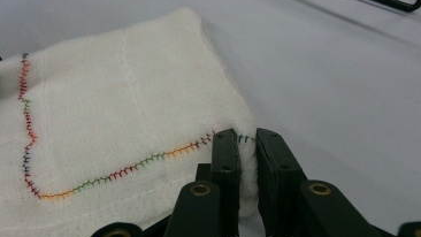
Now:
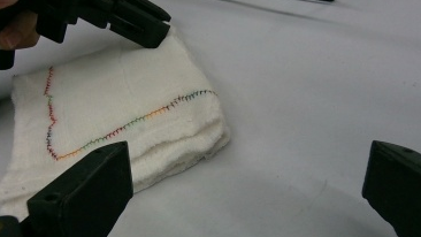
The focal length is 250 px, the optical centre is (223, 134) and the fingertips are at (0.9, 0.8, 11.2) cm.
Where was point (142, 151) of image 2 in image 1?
[163, 209]
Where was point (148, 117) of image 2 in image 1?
[170, 156]
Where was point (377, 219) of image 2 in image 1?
out of view
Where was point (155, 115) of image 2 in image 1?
[180, 155]
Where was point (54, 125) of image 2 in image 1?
[34, 146]
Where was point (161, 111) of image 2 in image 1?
[188, 149]
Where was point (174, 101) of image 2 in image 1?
[206, 138]
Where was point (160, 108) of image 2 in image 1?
[187, 145]
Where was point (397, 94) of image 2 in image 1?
out of view
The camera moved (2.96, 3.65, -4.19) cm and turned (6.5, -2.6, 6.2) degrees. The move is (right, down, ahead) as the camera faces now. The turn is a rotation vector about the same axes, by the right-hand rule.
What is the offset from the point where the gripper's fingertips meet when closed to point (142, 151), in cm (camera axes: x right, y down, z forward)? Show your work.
In image 1: (163, 209)
Lens distortion: small
Corrected for the turn = (163, 209) rotated by (-6.5, 2.6, -6.2) degrees = (183, 246)
Disparity in y = 246 - 151 = 95 px
Pixels from centre = 246 - 134 = 112 px
Depth = (focal length × move down - pixels from centre × move ahead) / disparity = (250 × 3.65 - 112 × (-4.19)) / 95 = (912.5 - (-469.28)) / 95 = 1381.78 / 95 = 14.5 cm
Right of the camera = (x - centre x) × depth / focal length = (142 - 223) × 14.5 / 250 = -4.7 cm
Down from the camera = (y - centre y) × depth / focal length = (151 - 134) × 14.5 / 250 = 1.0 cm
From the fingertips = (right, down, depth) - fingertips = (-4.7, 1.0, 14.5) - (0.9, 0.8, 11.2) = (-5.6, 0.2, 3.3) cm
Is that point where the fingertips would close? no
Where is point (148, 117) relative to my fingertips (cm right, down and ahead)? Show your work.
In image 1: (170, 156)
Lens distortion: small
Corrected for the turn = (170, 156) rotated by (-6.5, 2.6, -6.2) degrees = (185, 190)
Disparity in y = 190 - 117 = 73 px
Pixels from centre = 190 - 134 = 56 px
Depth = (focal length × move down - pixels from centre × move ahead) / disparity = (250 × 3.65 - 56 × (-4.19)) / 73 = (912.5 - (-234.64)) / 73 = 1147.14 / 73 = 15.7 cm
Right of the camera = (x - centre x) × depth / focal length = (148 - 223) × 15.7 / 250 = -4.7 cm
Down from the camera = (y - centre y) × depth / focal length = (117 - 134) × 15.7 / 250 = -1.1 cm
From the fingertips = (right, down, depth) - fingertips = (-4.7, -1.1, 15.7) - (0.9, 0.8, 11.2) = (-5.6, -1.9, 4.5) cm
Is that point where the fingertips would close? no
